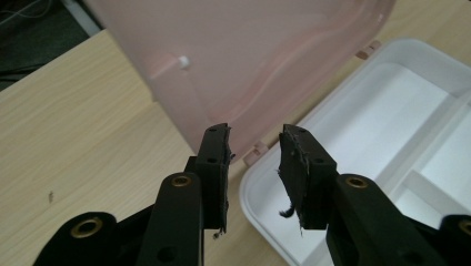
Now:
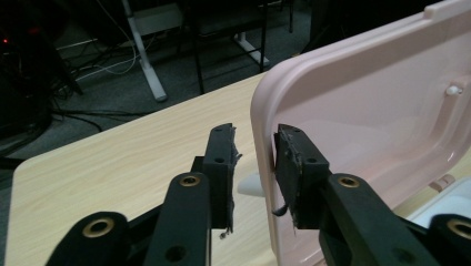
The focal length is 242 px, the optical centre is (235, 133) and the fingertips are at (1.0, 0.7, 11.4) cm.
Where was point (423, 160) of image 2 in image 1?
[352, 30]
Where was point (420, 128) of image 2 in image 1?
out of view
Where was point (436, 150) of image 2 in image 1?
[362, 15]
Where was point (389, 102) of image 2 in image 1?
out of view
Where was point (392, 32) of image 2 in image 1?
out of view
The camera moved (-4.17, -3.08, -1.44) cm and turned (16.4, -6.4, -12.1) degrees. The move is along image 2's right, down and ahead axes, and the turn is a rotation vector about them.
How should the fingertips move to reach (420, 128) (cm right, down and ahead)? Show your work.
In image 1: out of view, so can't triangulate
Estimated depth ~ 22.1 cm
Right of the camera ~ 17.1 cm
Down from the camera ~ -0.5 cm
Offset = (right, down, depth) - fingertips = (17.1, -0.5, 22.1) - (1.0, 0.7, 11.4) = (16.1, -1.2, 10.7) cm
If I closed now, would that point be between the fingertips? no
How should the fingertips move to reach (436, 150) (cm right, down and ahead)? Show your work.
In image 1: (362, 15)
Lens distortion: small
Without the rotation = (362, 15) rotated by (-16.4, 6.4, 12.1) degrees = (402, 117)
Shift in x = 402 - 436 = -34 px
Pixels from centre = 402 - 235 = 167 px
Depth = (focal length * move right - pixels from centre * move ahead) / shift = (242 * (-4.17) - 167 * (-1.44)) / (-34) = (-1009.14 - (-240.48)) / (-34) = -768.66 / (-34) = 22.6 cm
Right of the camera ~ 19.0 cm
Down from the camera ~ 1.6 cm
Offset = (right, down, depth) - fingertips = (19.0, 1.6, 22.6) - (1.0, 0.7, 11.4) = (18.0, 0.9, 11.2) cm
If I closed now, would that point be between the fingertips? no
